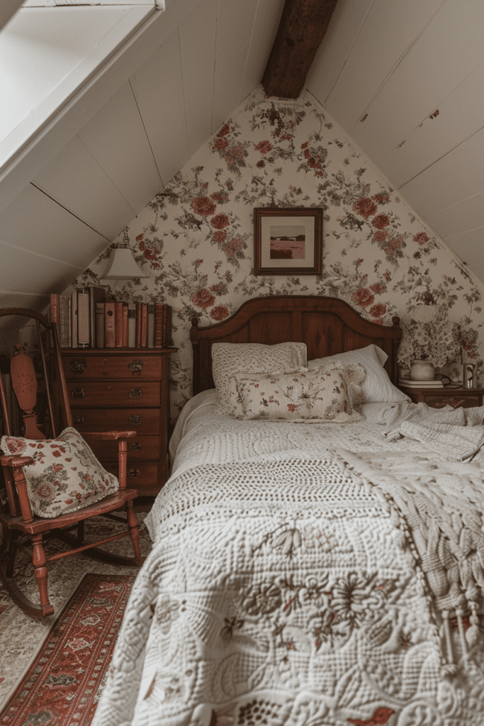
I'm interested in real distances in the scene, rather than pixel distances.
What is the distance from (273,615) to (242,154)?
283 centimetres

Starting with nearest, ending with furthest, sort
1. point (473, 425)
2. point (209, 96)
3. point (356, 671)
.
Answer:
1. point (356, 671)
2. point (473, 425)
3. point (209, 96)

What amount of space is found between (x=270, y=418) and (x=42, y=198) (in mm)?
1371

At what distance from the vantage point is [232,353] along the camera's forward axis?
278 centimetres

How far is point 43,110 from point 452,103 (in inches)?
69.1

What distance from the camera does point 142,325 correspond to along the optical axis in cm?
280

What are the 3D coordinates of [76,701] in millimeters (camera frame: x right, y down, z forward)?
(-458, 935, 1327)

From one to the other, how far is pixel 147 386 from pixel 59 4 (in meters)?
1.74

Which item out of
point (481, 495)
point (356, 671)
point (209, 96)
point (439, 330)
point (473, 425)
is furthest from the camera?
point (439, 330)

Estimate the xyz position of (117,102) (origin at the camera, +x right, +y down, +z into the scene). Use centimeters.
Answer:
(-49, -102, 189)

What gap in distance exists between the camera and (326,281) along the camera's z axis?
125 inches

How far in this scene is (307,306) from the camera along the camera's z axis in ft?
10.2

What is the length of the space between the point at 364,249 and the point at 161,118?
1.54 metres

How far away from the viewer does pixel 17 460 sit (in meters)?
1.66

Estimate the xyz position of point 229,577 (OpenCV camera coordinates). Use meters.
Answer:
(-0.03, 0.46, 1.02)

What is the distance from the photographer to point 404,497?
118cm

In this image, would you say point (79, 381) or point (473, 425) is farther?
point (79, 381)

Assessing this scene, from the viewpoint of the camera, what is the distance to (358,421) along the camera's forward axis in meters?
2.26

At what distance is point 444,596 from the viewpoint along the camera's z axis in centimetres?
102

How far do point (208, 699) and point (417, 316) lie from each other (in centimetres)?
260

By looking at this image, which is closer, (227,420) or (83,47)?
(83,47)

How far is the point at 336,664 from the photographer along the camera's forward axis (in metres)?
0.99

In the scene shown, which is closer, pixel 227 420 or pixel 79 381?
pixel 227 420
